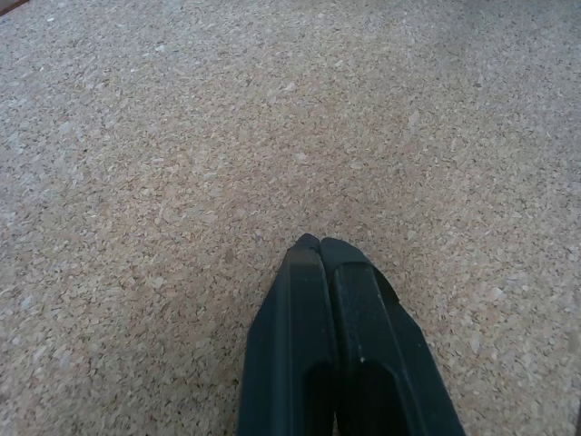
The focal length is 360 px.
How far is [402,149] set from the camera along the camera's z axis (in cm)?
12.4

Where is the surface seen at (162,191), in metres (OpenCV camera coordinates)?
(-0.041, -0.009, 0.115)

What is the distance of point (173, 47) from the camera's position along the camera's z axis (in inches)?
5.98

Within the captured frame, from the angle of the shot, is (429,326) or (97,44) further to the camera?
(97,44)

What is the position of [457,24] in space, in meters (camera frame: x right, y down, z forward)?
(0.077, -0.089, 0.162)

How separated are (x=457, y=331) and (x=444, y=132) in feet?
0.235

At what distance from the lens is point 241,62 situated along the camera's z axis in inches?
5.78

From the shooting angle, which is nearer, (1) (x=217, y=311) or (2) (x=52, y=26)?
(1) (x=217, y=311)

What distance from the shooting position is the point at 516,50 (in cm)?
15.3

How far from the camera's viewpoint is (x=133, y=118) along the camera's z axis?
13.1 centimetres

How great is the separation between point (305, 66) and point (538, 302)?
116 mm

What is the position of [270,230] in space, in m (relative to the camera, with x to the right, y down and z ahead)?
(-0.006, 0.003, 0.108)

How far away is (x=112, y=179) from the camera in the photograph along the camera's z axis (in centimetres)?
11.8

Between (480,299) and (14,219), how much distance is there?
140 millimetres

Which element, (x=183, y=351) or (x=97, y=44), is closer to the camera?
(x=183, y=351)

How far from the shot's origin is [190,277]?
0.331 ft

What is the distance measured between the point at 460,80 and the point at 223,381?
13.9 centimetres

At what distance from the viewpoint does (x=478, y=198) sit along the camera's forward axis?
115 mm

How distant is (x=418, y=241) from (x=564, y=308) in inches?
1.67

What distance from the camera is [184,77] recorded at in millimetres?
142

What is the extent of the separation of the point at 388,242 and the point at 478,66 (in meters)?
0.095

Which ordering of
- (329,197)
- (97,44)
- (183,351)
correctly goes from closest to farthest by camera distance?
1. (183,351)
2. (329,197)
3. (97,44)

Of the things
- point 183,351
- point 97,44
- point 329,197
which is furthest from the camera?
point 97,44
